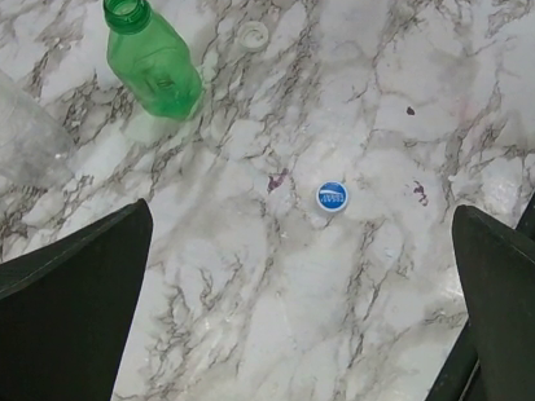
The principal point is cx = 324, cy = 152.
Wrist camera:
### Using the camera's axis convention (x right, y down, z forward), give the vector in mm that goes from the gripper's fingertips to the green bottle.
[-125, -91, 230]

